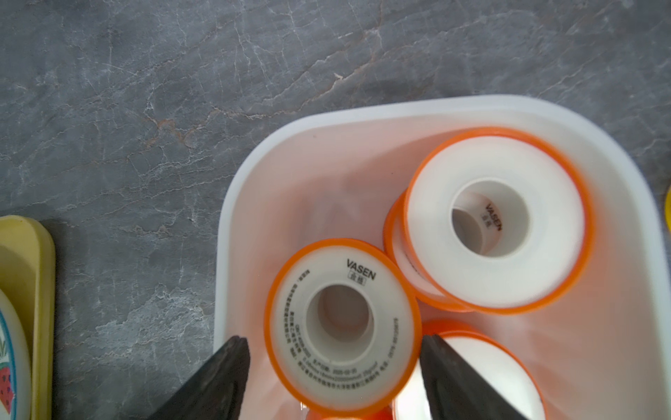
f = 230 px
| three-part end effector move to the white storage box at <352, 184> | 1.2cm to the right, 3.4cm up, 8.1cm forward |
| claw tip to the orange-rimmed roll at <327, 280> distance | 2.5cm |
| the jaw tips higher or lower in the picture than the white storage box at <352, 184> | lower |
